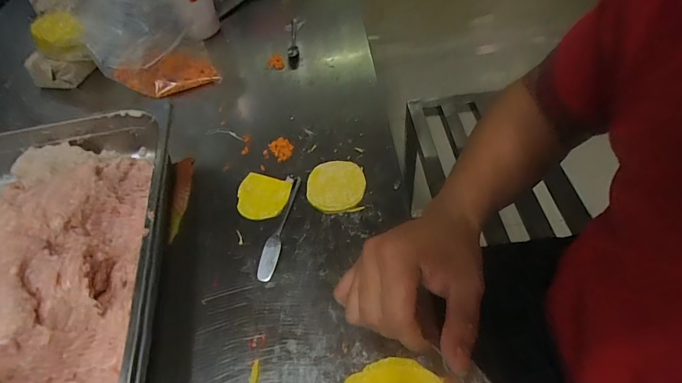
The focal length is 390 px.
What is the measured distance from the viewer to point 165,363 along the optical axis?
0.358 metres

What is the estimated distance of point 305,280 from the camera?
1.341 feet

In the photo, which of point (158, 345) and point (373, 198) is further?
point (373, 198)

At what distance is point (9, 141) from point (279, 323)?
41.7 cm

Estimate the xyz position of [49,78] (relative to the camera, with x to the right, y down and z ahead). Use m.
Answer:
(-0.469, -0.182, 0.628)

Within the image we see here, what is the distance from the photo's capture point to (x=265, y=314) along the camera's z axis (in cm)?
38.9

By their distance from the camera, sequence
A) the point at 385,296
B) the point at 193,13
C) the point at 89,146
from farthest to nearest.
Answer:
the point at 193,13 > the point at 89,146 > the point at 385,296

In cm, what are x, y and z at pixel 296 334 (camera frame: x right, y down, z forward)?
(-4.2, 13.6, 37.5)

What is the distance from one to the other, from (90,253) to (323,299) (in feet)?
0.710

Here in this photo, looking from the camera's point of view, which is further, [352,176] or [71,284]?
[352,176]

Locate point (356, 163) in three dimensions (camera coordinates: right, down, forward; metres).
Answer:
(0.020, -0.036, 0.504)

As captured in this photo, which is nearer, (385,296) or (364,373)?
(385,296)

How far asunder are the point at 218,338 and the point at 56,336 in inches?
5.11

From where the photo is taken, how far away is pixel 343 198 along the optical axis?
46.9 cm

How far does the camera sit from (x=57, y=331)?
0.310 meters

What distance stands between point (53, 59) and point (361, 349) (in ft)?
2.149

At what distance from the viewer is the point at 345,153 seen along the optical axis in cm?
51.6

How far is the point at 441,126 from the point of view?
0.930m

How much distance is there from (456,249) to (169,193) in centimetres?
36.8

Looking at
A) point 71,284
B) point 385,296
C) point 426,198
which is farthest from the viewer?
point 426,198

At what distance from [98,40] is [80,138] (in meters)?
0.171

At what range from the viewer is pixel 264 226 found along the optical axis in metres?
0.456

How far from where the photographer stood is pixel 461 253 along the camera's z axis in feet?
0.872
